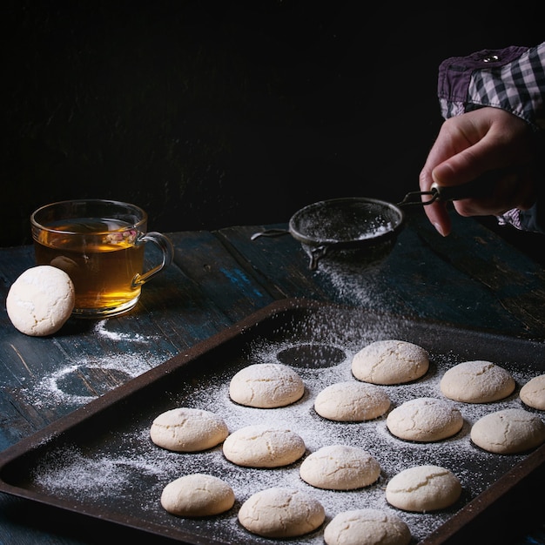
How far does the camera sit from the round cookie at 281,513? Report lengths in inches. The round cookie at 281,513 sits about 30.6 inches away.
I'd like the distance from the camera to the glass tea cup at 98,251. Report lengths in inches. The glass tea cup at 98,251 sits about 39.8 inches away.
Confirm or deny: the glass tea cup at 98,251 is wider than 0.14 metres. no
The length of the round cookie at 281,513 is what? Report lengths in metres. Around 0.052 metres, longest side.
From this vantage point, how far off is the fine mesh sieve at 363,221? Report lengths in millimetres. About 983 millimetres from the camera.
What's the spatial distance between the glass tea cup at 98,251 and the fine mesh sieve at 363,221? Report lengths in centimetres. 20.9 centimetres or so.
